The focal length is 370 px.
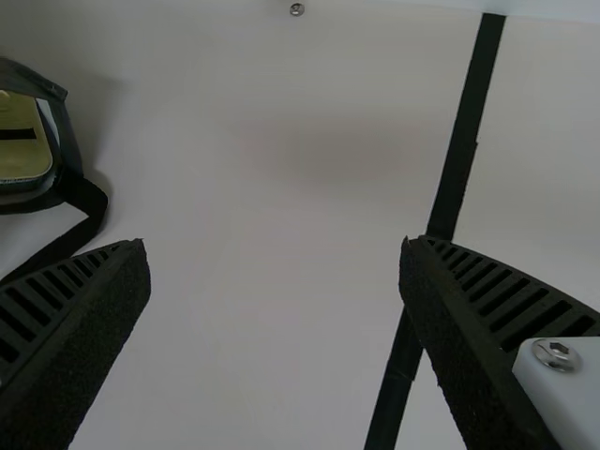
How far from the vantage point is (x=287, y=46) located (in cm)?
33.1

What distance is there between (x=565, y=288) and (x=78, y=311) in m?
0.277

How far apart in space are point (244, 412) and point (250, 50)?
30.6cm

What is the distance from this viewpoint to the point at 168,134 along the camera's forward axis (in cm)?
33.4

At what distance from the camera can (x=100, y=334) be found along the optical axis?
0.084 metres

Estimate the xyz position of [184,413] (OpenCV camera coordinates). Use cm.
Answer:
(-8.6, 14.0, 27.0)

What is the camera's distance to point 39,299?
0.262 ft

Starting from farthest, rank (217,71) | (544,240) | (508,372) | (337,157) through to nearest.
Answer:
(217,71) → (337,157) → (544,240) → (508,372)

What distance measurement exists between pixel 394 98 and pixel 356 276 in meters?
0.147

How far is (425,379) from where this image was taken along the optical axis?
0.802 ft

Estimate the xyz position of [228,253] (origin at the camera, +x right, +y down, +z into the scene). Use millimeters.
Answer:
(-58, 23, 294)

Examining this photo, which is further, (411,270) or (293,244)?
(293,244)

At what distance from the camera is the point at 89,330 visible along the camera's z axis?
0.260 feet

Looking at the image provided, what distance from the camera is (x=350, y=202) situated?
0.284 meters

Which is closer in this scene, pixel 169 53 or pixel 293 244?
pixel 293 244

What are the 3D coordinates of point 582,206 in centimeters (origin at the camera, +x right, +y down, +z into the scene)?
(19.4, -1.2, 25.1)

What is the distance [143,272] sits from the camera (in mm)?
111

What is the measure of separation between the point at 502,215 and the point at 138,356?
0.294 m

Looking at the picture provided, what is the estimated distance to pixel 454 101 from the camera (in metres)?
0.287

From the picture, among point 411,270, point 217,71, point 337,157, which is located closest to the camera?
point 411,270

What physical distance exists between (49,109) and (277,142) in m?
0.205

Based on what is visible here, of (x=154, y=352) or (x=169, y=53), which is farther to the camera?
(x=169, y=53)

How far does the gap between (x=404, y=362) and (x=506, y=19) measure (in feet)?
0.923
